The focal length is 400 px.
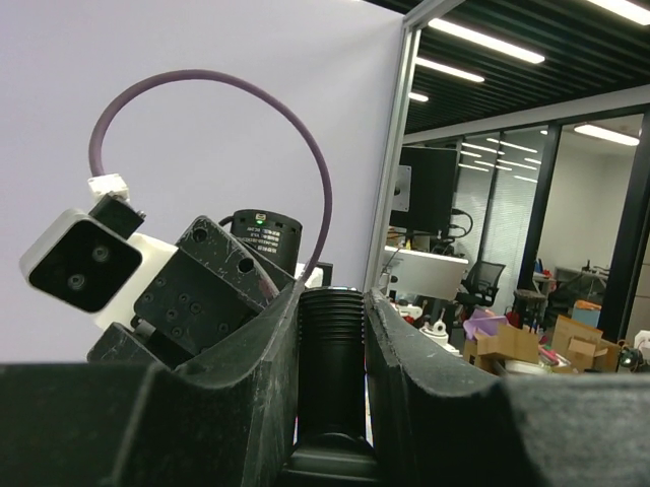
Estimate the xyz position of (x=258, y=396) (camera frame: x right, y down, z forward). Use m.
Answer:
(-0.011, 0.024, 0.063)

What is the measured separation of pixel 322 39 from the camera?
76.9 cm

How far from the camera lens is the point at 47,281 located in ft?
0.616

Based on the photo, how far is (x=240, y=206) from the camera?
76.7 cm

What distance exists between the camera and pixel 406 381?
0.210ft

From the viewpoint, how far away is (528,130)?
465.0cm

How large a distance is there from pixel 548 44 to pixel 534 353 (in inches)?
98.92

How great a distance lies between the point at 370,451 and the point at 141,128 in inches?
28.77

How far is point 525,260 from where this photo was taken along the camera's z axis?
14.403 feet

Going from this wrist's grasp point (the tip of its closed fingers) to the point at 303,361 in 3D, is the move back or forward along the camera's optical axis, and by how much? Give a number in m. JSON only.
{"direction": "back", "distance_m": 0.027}

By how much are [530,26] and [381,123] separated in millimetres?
2887

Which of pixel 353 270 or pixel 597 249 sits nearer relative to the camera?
pixel 353 270

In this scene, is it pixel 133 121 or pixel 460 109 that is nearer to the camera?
pixel 133 121

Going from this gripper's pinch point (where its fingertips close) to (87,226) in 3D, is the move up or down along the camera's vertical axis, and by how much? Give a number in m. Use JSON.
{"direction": "up", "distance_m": 0.028}

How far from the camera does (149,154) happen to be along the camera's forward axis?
0.702 m

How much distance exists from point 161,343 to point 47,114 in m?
0.642

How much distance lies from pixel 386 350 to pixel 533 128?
5.180m

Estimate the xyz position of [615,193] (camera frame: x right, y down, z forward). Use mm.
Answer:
(2978, -531, 4090)

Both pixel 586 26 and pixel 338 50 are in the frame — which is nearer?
pixel 338 50

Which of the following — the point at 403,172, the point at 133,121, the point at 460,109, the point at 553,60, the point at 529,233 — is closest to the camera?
the point at 133,121

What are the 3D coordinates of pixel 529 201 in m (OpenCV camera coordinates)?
(2.300, -0.494, 4.550)

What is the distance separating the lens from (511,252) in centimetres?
465.2

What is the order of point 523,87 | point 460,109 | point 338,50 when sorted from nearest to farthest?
1. point 338,50
2. point 523,87
3. point 460,109

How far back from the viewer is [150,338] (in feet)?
0.655

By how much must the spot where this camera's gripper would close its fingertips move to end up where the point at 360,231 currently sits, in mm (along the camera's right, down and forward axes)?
(63, -46, 706)

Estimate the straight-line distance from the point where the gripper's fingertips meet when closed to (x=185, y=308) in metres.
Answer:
0.091

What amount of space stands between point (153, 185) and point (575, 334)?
3.964 metres
